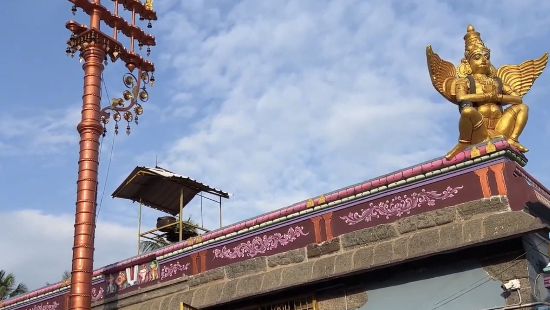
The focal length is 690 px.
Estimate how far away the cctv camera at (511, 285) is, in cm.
828.9
